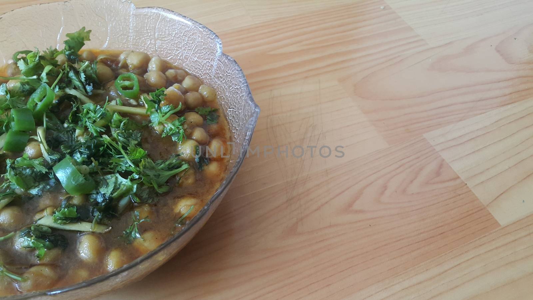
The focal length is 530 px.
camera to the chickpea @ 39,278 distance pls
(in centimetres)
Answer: 15.4 cm
